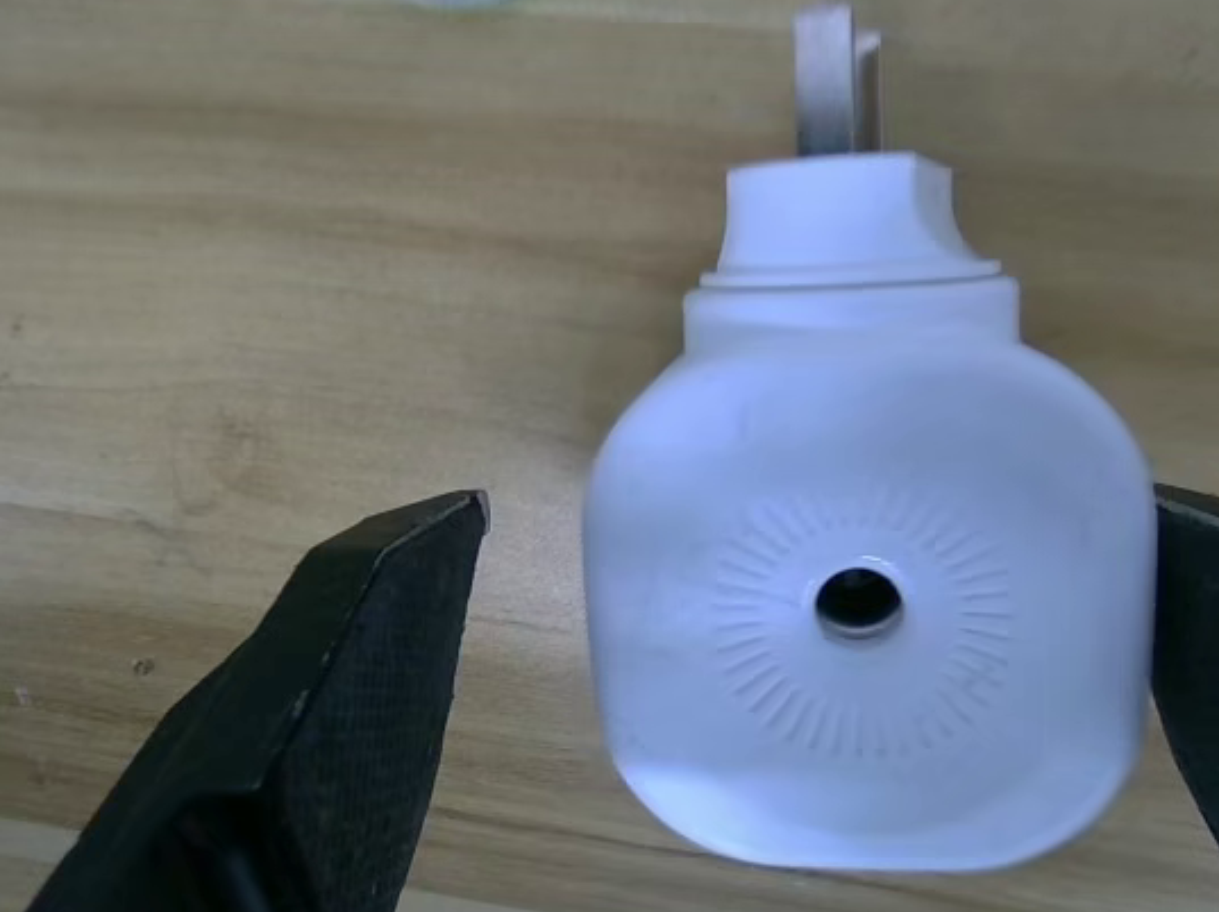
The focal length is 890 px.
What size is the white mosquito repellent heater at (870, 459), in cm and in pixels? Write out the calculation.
Actual size ≈ 9.2 cm
Endpoints: (870, 37), (870, 867)
Size in the image = 867 − 37 = 830 px
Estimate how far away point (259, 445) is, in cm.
12.8
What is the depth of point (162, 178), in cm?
12.2
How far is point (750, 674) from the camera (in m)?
0.085
